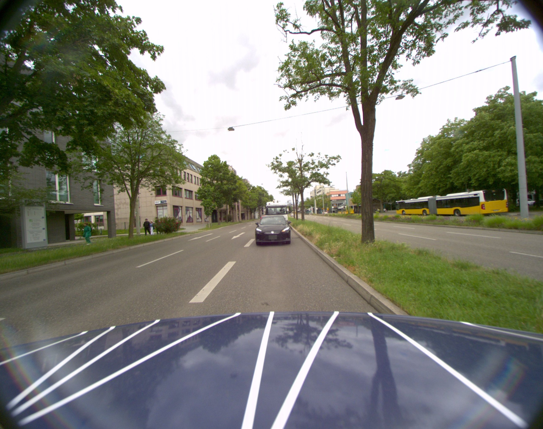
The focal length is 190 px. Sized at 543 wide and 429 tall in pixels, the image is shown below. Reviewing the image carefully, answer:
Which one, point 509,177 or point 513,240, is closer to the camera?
point 513,240

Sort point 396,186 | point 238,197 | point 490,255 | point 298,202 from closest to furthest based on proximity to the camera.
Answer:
1. point 490,255
2. point 298,202
3. point 238,197
4. point 396,186

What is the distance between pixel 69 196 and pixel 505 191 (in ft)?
158

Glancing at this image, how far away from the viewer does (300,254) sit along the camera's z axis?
8121 millimetres

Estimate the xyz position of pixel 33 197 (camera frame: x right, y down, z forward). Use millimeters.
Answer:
(-14468, -1189, 11557)

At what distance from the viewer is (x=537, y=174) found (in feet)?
64.6

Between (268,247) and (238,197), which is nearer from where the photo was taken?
(268,247)

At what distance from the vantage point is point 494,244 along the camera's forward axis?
899cm

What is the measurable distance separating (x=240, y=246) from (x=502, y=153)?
3261cm

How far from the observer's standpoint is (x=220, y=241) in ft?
41.7

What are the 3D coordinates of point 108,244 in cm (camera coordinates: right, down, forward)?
(-880, 151, 1023)

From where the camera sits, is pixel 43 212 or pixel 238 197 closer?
pixel 43 212

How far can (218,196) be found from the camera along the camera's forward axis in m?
30.2

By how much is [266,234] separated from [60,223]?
808 inches

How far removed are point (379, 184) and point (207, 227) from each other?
48.5m

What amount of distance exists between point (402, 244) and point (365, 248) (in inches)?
171

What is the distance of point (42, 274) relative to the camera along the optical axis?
6097 millimetres

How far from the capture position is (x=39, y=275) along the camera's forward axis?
602 cm

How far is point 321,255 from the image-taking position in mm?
7141

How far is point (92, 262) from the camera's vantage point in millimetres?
7743

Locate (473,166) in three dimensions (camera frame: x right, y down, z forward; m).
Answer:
(24.49, -6.15, 23.23)

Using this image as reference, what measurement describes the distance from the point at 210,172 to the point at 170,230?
16479 millimetres

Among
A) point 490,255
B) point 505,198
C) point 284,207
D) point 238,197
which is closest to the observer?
point 490,255
